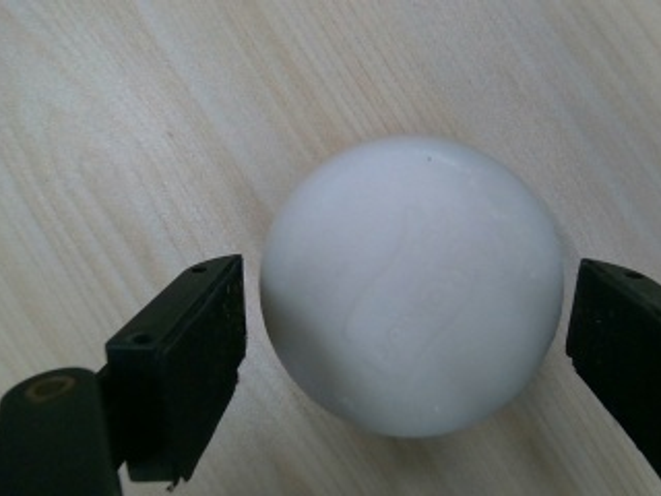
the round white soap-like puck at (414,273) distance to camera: 90 mm
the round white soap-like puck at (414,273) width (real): 63 mm
